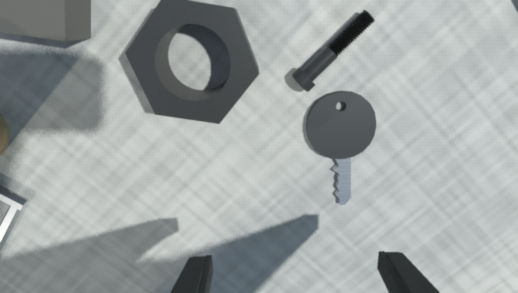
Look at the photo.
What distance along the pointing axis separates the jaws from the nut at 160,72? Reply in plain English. About 0.028m, forward only.
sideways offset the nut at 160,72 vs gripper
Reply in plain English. 0.045m to the left, more or less.
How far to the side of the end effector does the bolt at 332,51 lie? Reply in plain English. That's 0.015m to the right.
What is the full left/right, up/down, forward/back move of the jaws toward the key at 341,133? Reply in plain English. I'd say 0.021m to the right, 0.031m up and 0.041m forward.
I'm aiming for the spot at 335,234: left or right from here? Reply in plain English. Right.
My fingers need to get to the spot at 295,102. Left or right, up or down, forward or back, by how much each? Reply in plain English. It's 0.003m to the right, 0.042m up and 0.044m forward.
